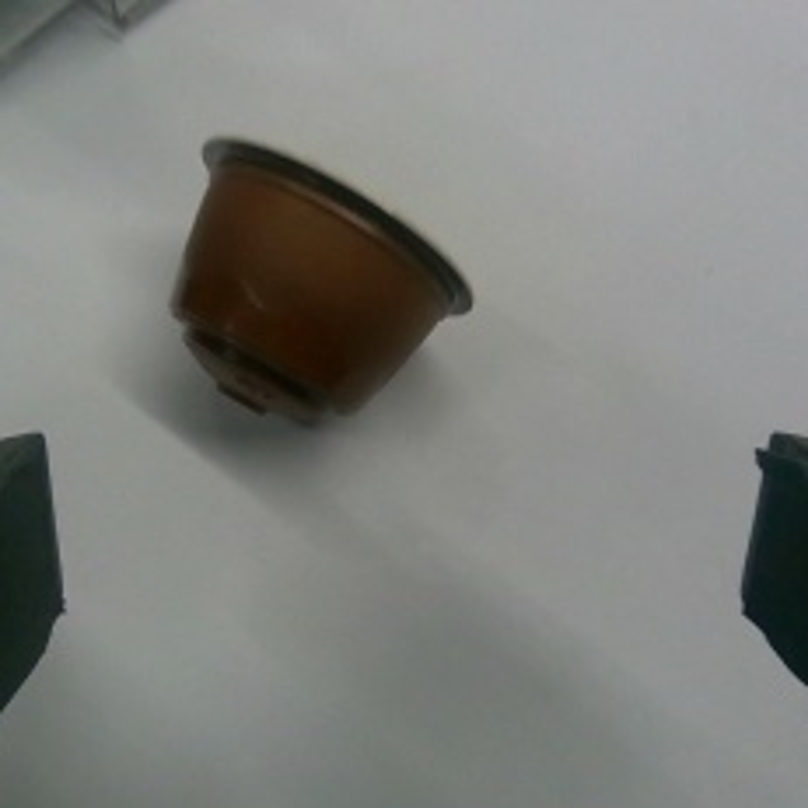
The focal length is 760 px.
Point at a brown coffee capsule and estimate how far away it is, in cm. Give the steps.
Pixel: (320, 299)
Edge pixels: (192, 226), (402, 366)
Size in the image = √((402 − 192)² + (366 − 226)²) = 252 px
Real size ≈ 4.1 cm
Distance from the camera = focal length × real size / size in the image = 760 × 4.1 / 252 = 12.4 cm
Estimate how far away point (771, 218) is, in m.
0.181
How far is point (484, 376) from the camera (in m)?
0.159
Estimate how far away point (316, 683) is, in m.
0.134
